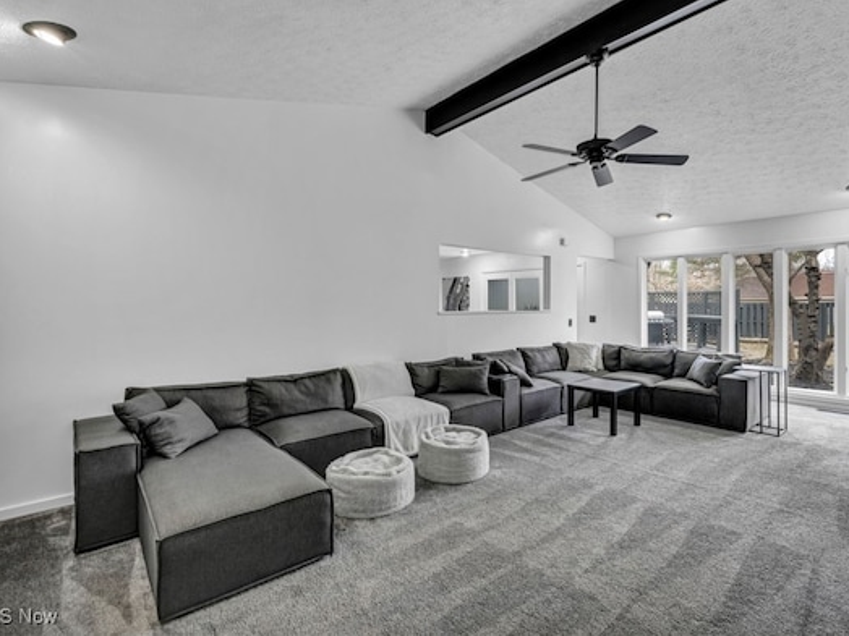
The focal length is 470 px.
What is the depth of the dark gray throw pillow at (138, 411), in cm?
300.6
